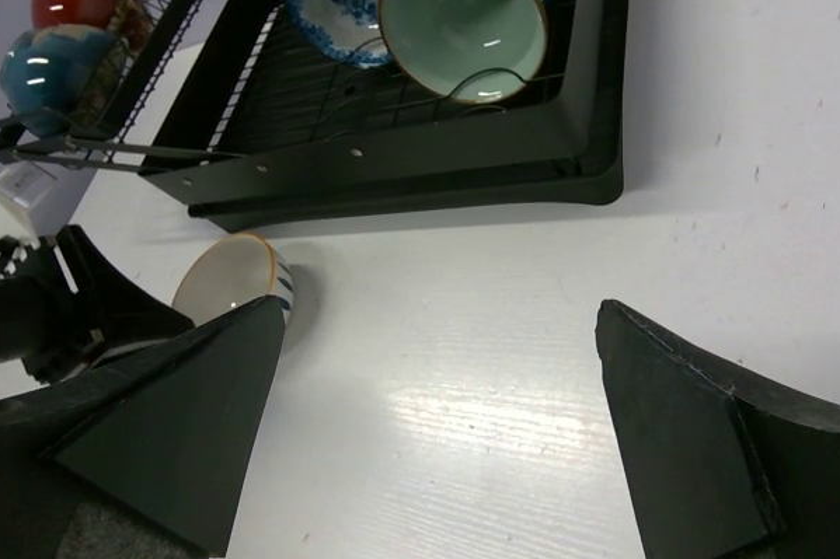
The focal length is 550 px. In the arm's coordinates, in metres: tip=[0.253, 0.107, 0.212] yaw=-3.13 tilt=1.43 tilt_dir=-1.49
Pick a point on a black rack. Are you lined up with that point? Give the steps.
Black rack: pixel (602, 119)
Going straight down, the gripper lands at: (622, 447)
Offset right in the picture ~ 0.027 m (measured parallel to the ground, though from here the point appears left of the landing spot)
Offset up in the picture ~ 0.193 m
Picture right, in the arm's axes = (cos(yaw), sin(yaw)) = (cos(-3.13), sin(-3.13)) = (-1.000, -0.012)
Picture up, in the arm's axes = (-sin(yaw), cos(yaw)) = (0.012, -1.000)
Move = offset right * picture right + offset up * picture up = 0.027 * (-1.000, -0.012) + 0.193 * (0.012, -1.000) = (-0.025, -0.193) m
Goal = tip + move = (0.253, 0.107) + (-0.025, -0.193) = (0.228, -0.086) m
Length of the move = sqrt((-0.025)**2 + (-0.193)**2) = 0.195 m
Lined up (within 0.02 m)? 0.195 >= 0.02, so no
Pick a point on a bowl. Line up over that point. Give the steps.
Bowl: pixel (227, 280)
Going straight down, the gripper lands at: (622, 447)
Offset right in the picture ~ -0.318 m
Offset up in the picture ~ 0.162 m
Picture right, in the arm's axes = (cos(yaw), sin(yaw)) = (cos(-3.13), sin(-3.13)) = (-1.000, -0.012)
Picture up, in the arm's axes = (-sin(yaw), cos(yaw)) = (0.012, -1.000)
Move = offset right * picture right + offset up * picture up = -0.318 * (-1.000, -0.012) + 0.162 * (0.012, -1.000) = (0.320, -0.158) m
Goal = tip + move = (0.253, 0.107) + (0.320, -0.158) = (0.573, -0.051) m
Length of the move = sqrt(0.320**2 + (-0.158)**2) = 0.357 m
Lined up already (within 0.02 m)? 0.357 >= 0.02, so no
